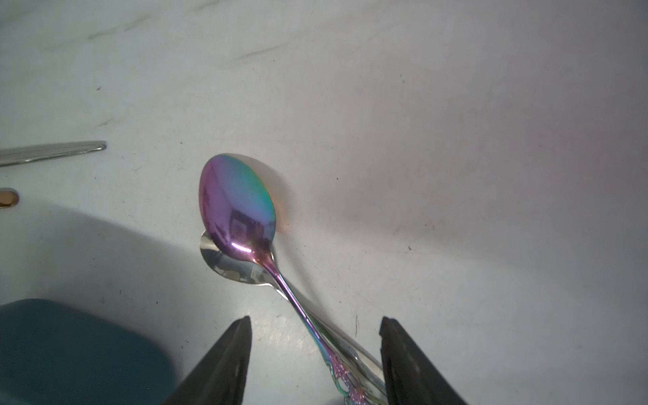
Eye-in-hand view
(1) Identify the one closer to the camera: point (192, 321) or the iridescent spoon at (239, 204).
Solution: The iridescent spoon at (239, 204)
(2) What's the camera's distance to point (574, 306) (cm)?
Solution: 13.6 cm
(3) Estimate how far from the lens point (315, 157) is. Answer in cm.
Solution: 14.2 cm
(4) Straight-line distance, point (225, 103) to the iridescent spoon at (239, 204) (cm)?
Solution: 6.3 cm
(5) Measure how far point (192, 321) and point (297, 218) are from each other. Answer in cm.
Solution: 10.1 cm
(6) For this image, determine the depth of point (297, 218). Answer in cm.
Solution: 14.7 cm
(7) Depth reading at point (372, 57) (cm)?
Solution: 13.5 cm
